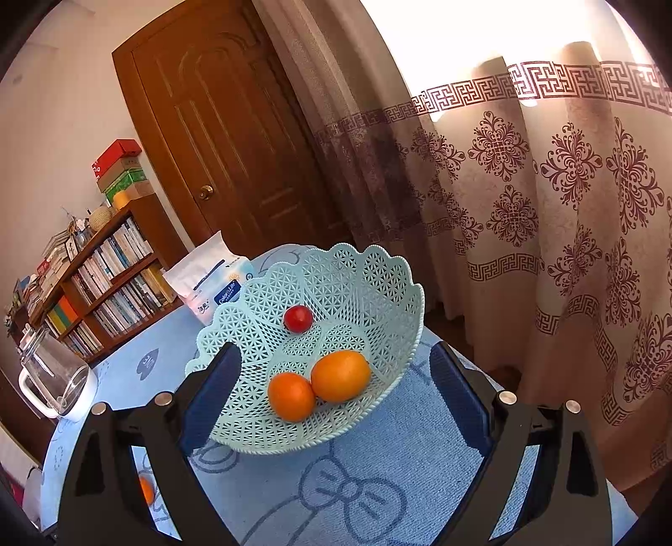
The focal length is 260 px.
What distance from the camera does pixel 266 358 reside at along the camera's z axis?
0.252m

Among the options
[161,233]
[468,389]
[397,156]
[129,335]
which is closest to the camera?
[468,389]

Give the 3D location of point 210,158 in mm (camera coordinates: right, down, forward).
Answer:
(-583, -552, 1034)

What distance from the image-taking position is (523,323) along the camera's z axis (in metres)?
0.562

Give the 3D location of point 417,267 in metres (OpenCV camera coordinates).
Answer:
(0.312, -0.030, 0.928)

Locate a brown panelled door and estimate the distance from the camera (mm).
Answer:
[235,139], 1021 mm

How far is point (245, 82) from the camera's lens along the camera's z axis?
0.900 meters

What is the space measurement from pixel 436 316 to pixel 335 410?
38.51 inches

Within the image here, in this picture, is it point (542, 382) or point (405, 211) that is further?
point (405, 211)

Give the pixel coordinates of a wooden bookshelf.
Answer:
[105, 286]

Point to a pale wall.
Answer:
[55,126]

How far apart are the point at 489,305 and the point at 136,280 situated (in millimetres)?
1471

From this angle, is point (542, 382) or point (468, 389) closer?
point (468, 389)

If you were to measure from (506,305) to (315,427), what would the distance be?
61.6 cm

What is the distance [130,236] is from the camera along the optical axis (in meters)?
0.937

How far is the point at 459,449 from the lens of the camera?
11.6 centimetres

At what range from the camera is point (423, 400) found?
15.6 centimetres

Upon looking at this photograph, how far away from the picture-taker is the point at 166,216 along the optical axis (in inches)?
42.62

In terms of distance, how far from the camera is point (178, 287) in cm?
36.3

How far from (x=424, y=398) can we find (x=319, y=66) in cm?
86.2
